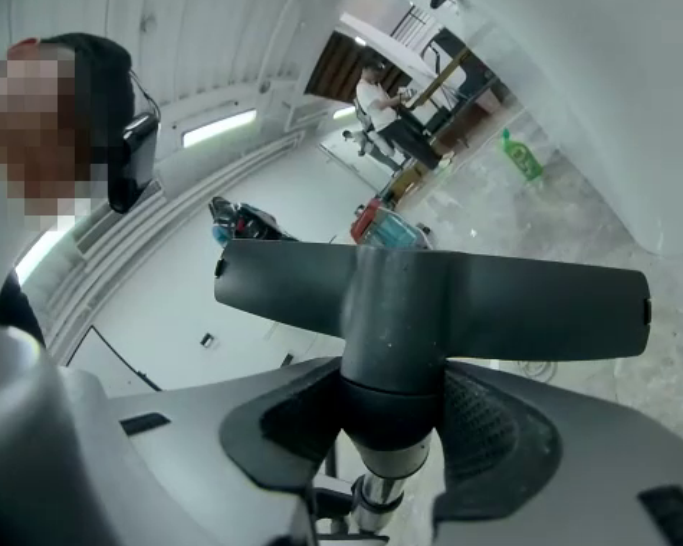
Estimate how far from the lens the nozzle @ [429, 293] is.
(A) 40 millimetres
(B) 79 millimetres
B
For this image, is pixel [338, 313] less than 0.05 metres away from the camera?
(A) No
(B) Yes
A
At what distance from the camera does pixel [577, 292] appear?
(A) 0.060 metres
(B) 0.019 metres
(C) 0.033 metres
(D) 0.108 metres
A
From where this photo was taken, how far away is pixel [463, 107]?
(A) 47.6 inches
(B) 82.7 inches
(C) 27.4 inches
B
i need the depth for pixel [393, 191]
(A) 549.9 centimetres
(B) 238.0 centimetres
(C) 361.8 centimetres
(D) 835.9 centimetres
C
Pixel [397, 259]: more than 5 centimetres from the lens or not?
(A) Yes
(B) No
A
